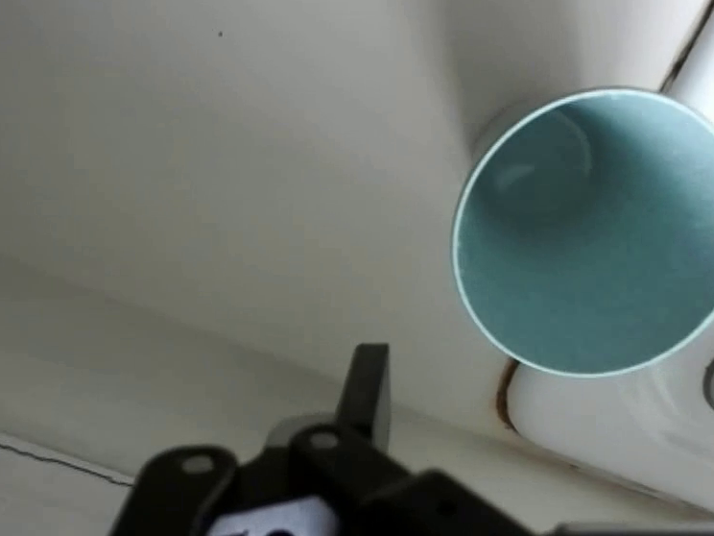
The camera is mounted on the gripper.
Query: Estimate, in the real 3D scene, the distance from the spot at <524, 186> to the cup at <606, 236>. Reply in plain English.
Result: 5.1 cm
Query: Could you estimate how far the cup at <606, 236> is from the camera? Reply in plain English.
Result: Estimated at 27.8 cm.
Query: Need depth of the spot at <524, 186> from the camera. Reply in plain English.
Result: Roughly 31.4 cm.
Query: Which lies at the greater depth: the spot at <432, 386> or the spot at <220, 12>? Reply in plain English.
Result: Looks like the spot at <432, 386>.
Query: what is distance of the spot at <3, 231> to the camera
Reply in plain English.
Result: Around 34.6 cm.
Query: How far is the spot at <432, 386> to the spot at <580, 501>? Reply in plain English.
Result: Estimated: 10.0 cm.
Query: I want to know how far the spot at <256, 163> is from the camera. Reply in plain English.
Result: Maybe 32.5 cm.
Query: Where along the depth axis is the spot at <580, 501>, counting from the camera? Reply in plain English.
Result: I'd estimate 35.5 cm.
